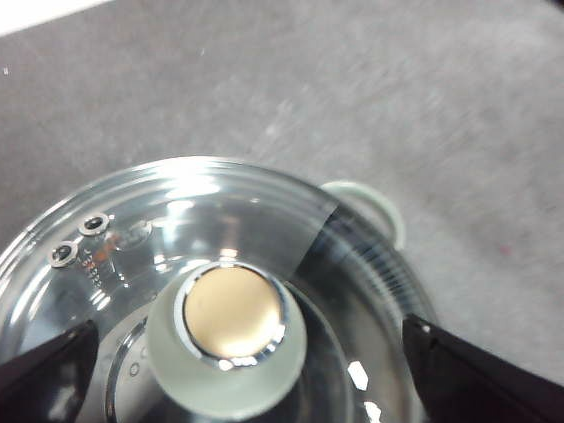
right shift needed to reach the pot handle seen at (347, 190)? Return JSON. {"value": true}
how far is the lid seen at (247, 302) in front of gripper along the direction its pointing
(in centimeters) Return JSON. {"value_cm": 5.4}
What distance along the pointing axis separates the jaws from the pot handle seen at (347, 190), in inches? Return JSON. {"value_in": 7.7}
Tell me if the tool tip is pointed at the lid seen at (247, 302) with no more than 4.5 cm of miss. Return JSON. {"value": true}
